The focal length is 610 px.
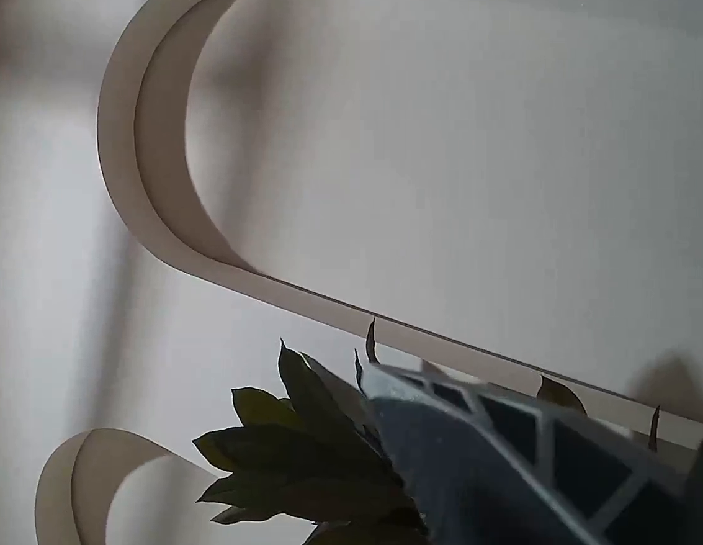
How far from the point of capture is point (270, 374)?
1472mm

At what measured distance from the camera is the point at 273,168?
1.612 m

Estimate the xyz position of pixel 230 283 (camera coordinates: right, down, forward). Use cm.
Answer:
(-28.8, 3.4, 151.8)

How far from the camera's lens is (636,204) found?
138.3 centimetres

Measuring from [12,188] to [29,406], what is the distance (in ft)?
2.291

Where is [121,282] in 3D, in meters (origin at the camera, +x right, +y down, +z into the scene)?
(-0.607, 0.040, 1.575)

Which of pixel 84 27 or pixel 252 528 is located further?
pixel 252 528

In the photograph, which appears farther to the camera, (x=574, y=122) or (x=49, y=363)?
(x=49, y=363)

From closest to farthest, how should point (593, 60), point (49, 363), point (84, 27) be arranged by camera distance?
point (593, 60) → point (84, 27) → point (49, 363)

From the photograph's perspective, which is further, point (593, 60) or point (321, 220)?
point (321, 220)

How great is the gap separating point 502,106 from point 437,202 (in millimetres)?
260

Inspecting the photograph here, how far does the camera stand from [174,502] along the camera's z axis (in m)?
1.843

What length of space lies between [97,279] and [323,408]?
795mm

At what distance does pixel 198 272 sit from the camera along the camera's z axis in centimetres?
152.4

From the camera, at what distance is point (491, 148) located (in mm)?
1451

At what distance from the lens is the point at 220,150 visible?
5.422ft

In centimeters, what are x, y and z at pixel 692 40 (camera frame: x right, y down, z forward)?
(72.7, -46.4, 129.3)

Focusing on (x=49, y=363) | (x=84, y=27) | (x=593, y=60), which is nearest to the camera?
(x=593, y=60)

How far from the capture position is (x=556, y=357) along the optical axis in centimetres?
147.5

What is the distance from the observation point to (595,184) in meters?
1.401

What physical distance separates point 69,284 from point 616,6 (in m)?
1.516

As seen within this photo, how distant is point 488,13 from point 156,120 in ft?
3.085

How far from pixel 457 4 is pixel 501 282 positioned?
646mm
